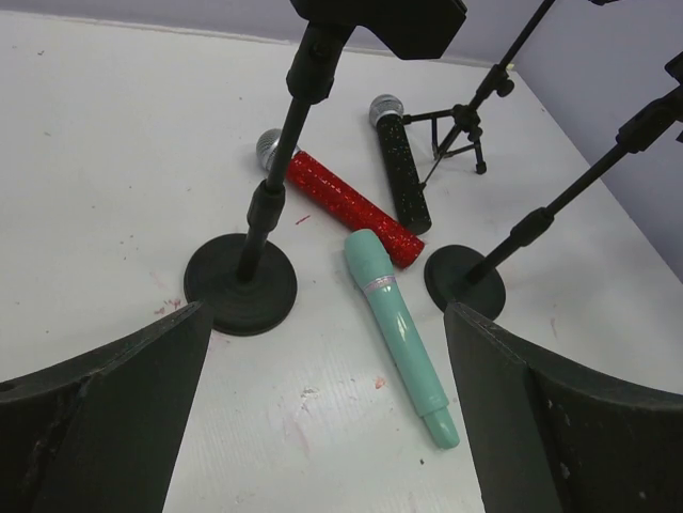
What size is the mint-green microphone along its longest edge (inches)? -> The length of the mint-green microphone is about 9.2 inches.
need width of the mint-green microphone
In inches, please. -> From the image, the width of the mint-green microphone is estimated at 1.3 inches.
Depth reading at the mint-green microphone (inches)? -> The mint-green microphone appears at a camera distance of 17.5 inches.
